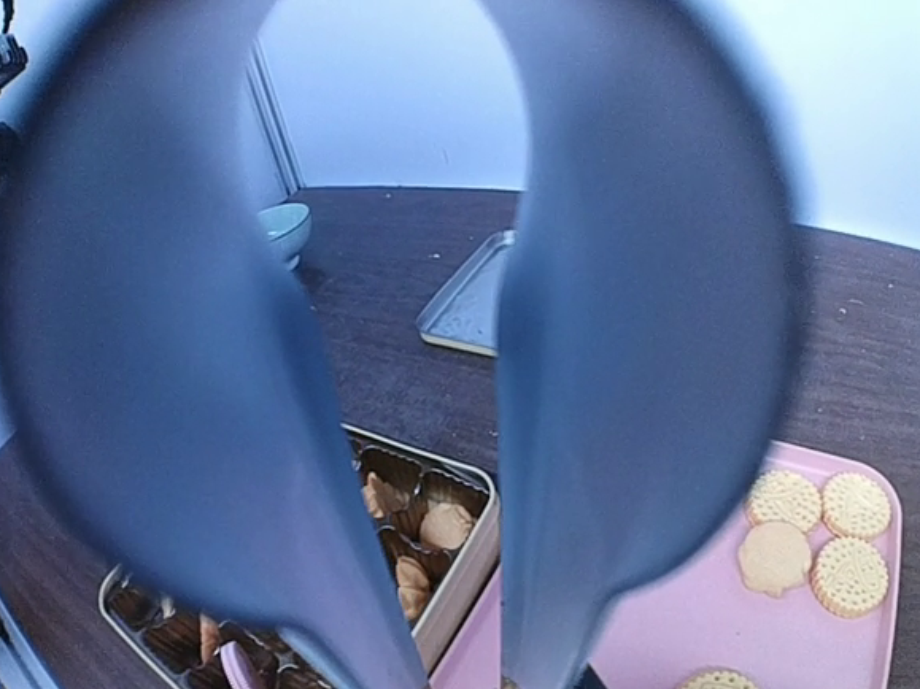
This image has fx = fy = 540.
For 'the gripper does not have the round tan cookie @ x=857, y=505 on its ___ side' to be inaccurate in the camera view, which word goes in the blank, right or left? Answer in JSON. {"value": "right"}
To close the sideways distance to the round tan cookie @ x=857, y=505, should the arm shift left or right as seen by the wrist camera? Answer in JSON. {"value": "right"}
